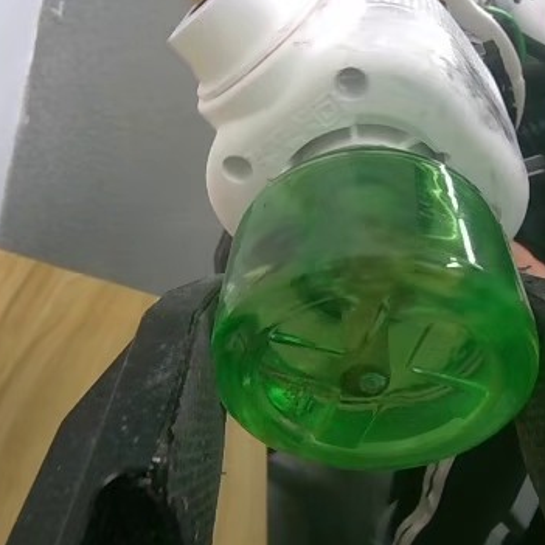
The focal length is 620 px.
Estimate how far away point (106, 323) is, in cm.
46.7
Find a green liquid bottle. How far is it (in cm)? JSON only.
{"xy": [374, 334], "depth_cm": 7.6}
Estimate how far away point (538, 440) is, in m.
0.08
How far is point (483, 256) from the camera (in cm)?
7.5
